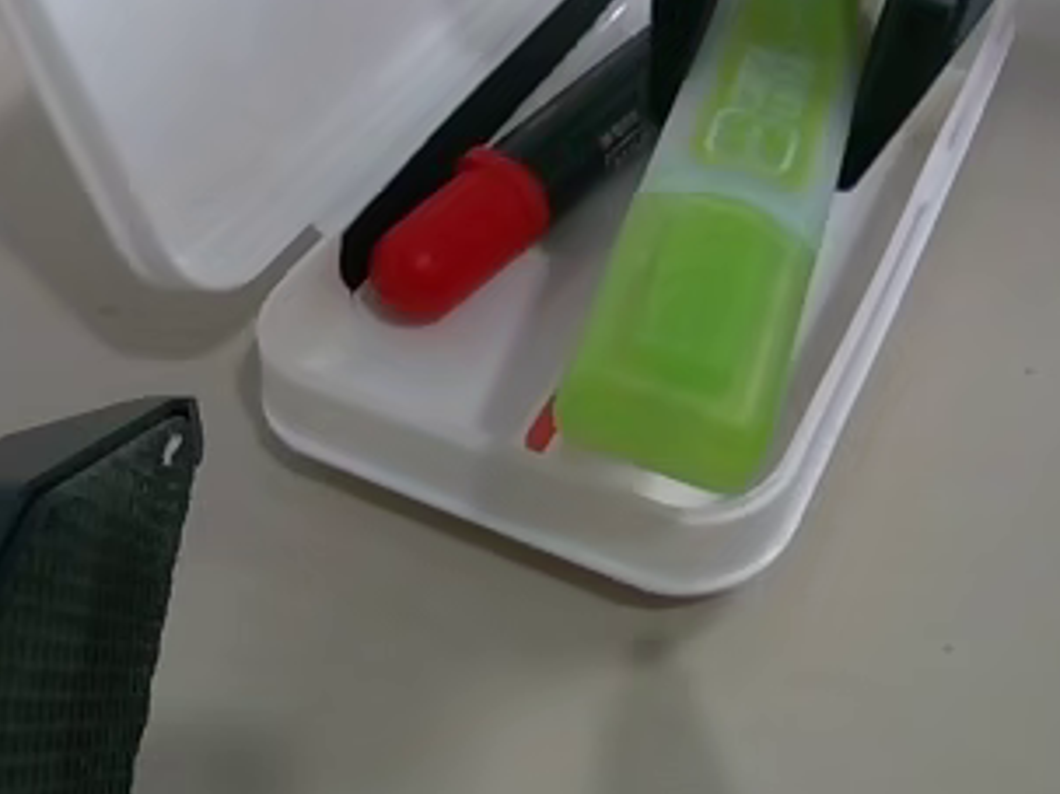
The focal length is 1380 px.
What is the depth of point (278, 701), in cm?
16.1
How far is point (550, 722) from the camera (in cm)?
16.2
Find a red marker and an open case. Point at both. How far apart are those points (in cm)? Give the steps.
Red marker: pixel (505, 197), depth ~ 19.0 cm
Open case: pixel (505, 103), depth ~ 21.7 cm
Gap in the image plane ~ 1.8 cm
Depth gap = 21.7 - 19.0 = 2.7 cm
Total distance = sqrt(gap in the image plane**2 + depth gap**2) = sqrt(1.8**2 + 2.7**2) = 3.2 cm
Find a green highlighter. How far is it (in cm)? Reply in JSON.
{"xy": [711, 232], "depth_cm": 16.6}
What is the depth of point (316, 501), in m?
0.185
